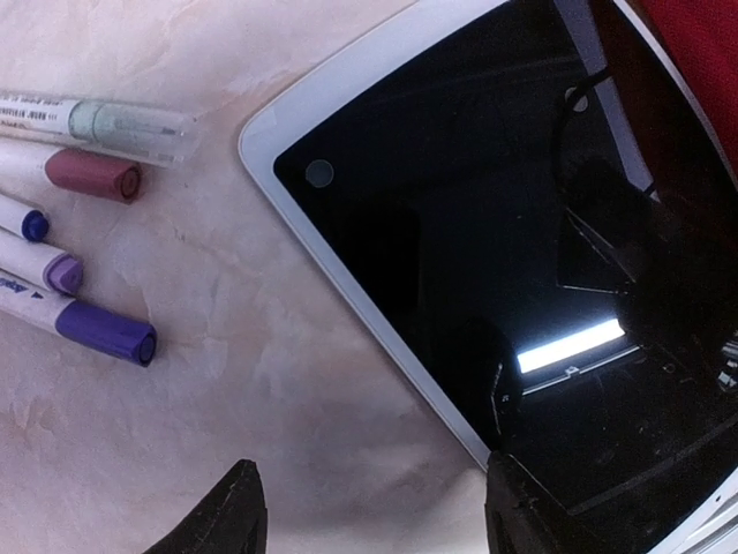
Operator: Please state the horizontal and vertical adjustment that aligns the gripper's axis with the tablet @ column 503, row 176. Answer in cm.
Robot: right by 3.2 cm and up by 6.8 cm
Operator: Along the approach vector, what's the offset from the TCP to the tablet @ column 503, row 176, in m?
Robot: 0.034 m
